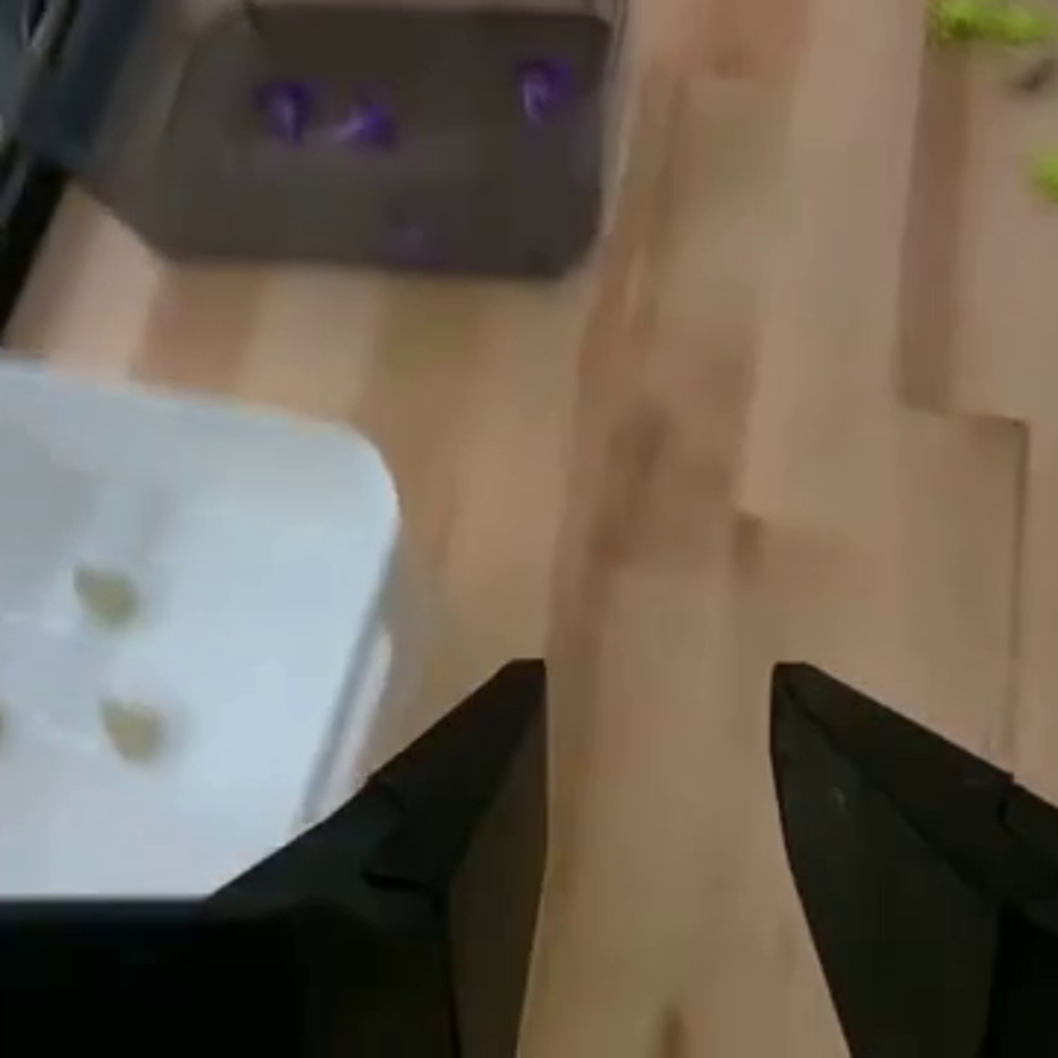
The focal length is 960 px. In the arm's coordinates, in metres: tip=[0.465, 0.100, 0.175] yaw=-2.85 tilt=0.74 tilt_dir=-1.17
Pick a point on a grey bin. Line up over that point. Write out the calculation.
Grey bin: pixel (395, 186)
Going straight down, the gripper lands at: (675, 837)
Error right in the image ≈ -0.078 m
Error up in the image ≈ 0.187 m
Image right, in the arm's axes = (cos(yaw), sin(yaw)) = (cos(-2.85), sin(-2.85)) = (-0.958, -0.287)
Image up, in the arm's axes = (-sin(yaw), cos(yaw)) = (0.287, -0.958)
Move = error right × image right + error up × image up = -0.078 × (-0.958, -0.287) + 0.187 × (0.287, -0.958) = (0.128, -0.157) m
Target = tip + move = (0.465, 0.100) + (0.128, -0.157) = (0.593, -0.057) m
Length of the move = √(0.128² + (-0.157)²) = 0.203 m
Lined up to begin with (within 0.02 m)? 0.203 ≥ 0.02, so no
